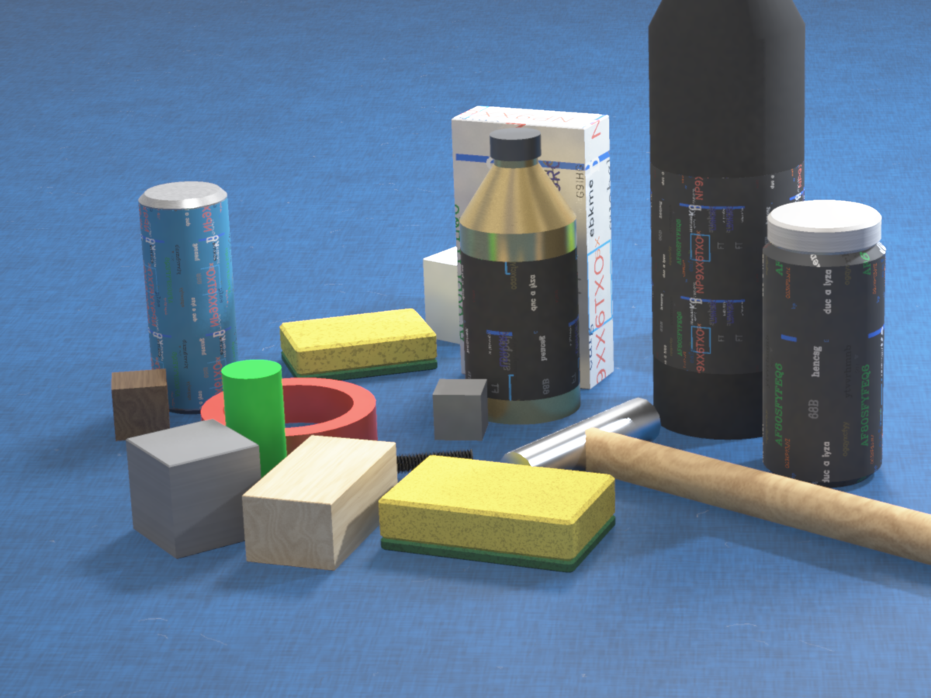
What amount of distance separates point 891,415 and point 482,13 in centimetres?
137.4

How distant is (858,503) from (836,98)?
1064mm

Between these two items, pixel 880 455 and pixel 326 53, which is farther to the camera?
pixel 326 53

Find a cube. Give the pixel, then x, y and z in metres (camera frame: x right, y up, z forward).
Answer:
[460, 409], at (-0.003, -0.035, 1.434)

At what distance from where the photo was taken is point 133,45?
264.2 cm

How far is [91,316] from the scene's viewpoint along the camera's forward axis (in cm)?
170.4

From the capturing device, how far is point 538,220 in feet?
4.69

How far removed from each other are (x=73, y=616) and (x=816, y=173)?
37.84 inches

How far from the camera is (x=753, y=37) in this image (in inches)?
53.29

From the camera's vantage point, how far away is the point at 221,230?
147.5 centimetres

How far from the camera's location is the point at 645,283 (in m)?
1.73

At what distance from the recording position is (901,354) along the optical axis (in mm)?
1560

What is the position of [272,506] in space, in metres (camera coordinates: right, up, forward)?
(-0.098, -0.080, 1.263)

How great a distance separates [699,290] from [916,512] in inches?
8.56

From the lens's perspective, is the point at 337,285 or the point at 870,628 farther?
the point at 337,285

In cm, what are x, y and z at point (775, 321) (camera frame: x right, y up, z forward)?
(16.6, 1.5, 132.8)

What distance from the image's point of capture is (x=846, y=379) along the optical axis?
132.2 cm
